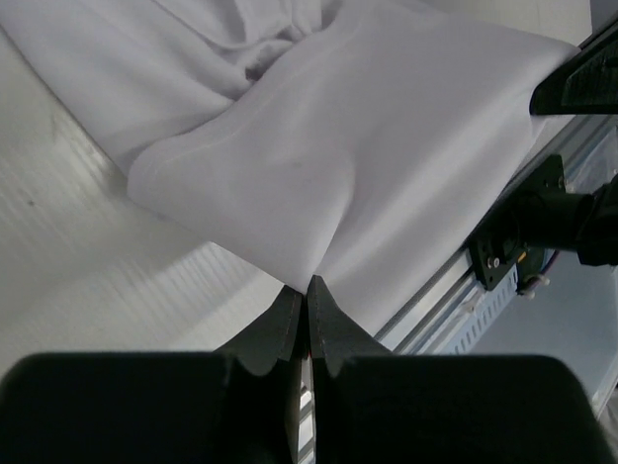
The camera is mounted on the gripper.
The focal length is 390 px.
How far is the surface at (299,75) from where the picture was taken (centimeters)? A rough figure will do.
It's about 22 centimetres away.
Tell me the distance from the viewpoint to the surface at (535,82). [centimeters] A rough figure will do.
Depth: 20 centimetres.
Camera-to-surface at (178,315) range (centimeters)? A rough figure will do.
I'd say 23 centimetres.
